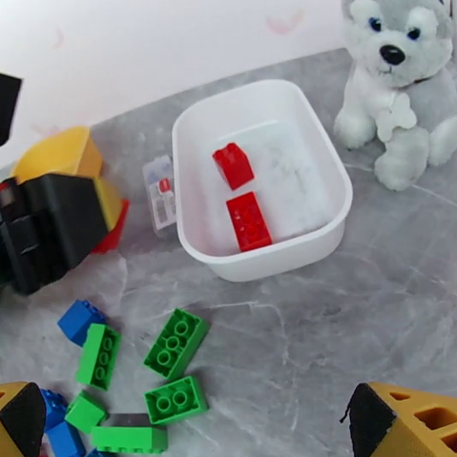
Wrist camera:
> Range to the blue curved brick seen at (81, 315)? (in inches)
Estimated at 14.3 inches.
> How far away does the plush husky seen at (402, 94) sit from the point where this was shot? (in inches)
10.5 inches or so.
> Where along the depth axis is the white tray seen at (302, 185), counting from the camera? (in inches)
15.2 inches from the camera.
